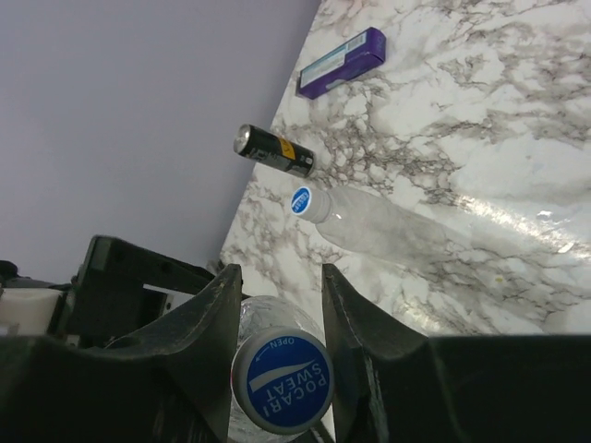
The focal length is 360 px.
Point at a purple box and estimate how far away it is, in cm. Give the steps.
Location: (357, 55)
Opposite edges: (332, 51), (350, 79)
Size in the image = sqrt((350 - 332)**2 + (79 - 51)**2) = 33 px
Physical size ~ 5.8 cm
Distance from the camera = focal length * physical size / size in the image = 360 * 5.8 / 33 = 63.3 cm
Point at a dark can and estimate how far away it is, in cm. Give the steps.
Location: (255, 143)
Opposite edges: (236, 136), (312, 166)
Size in the image = sqrt((312 - 236)**2 + (166 - 136)**2) = 82 px
Physical size ~ 15.0 cm
Distance from the camera = focal length * physical size / size in the image = 360 * 15.0 / 82 = 65.9 cm
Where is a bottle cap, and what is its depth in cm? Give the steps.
Location: (310, 203)
Opposite edges: (292, 200), (329, 209)
Size in the image = sqrt((329 - 292)**2 + (209 - 200)**2) = 38 px
Physical size ~ 3.6 cm
Distance from the camera = focal length * physical size / size in the image = 360 * 3.6 / 38 = 34.1 cm
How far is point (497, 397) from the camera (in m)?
0.03
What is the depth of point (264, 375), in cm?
9.9
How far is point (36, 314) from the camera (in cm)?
20.5
